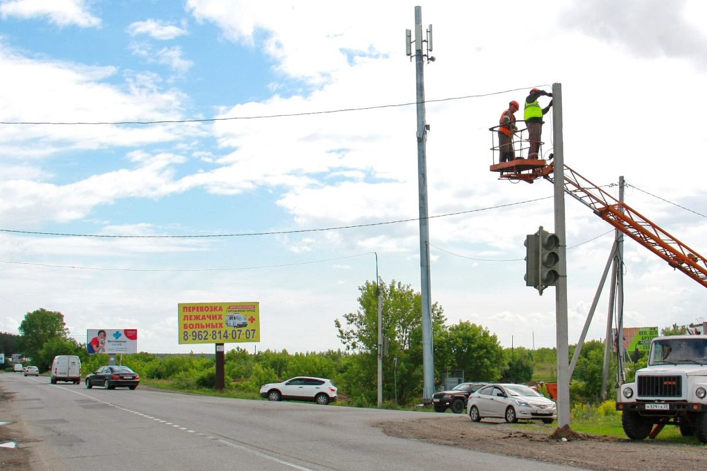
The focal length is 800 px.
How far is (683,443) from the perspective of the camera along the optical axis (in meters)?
17.3

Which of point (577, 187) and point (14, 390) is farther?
point (14, 390)

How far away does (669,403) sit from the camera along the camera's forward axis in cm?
1680

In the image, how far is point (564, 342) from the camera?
17241 mm

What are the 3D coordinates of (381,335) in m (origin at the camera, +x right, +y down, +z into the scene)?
(1.62, 5.72, 45.41)

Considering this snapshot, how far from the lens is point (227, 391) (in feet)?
206

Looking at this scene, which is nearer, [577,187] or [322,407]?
[577,187]

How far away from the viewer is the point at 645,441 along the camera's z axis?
17630 mm

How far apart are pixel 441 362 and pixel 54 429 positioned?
46514 millimetres

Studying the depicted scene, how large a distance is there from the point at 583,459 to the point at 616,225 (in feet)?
41.4

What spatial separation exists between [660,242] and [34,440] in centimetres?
1828

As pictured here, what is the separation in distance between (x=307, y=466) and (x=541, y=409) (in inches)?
550

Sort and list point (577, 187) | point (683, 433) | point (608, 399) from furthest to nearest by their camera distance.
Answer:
point (608, 399) > point (577, 187) > point (683, 433)

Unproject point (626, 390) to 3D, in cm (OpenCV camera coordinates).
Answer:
(625, 355, 1787)

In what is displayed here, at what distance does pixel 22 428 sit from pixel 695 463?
58.8 ft

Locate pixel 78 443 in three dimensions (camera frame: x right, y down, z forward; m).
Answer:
(-6.03, 4.59, 18.06)

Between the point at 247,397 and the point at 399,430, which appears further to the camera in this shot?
the point at 247,397

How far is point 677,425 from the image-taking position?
17.9 meters

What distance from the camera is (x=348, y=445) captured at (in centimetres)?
1637

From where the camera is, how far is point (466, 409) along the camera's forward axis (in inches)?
1274

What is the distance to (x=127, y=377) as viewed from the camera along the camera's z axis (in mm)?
57139

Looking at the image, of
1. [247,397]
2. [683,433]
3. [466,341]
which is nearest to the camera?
[683,433]

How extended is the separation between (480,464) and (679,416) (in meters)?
6.46
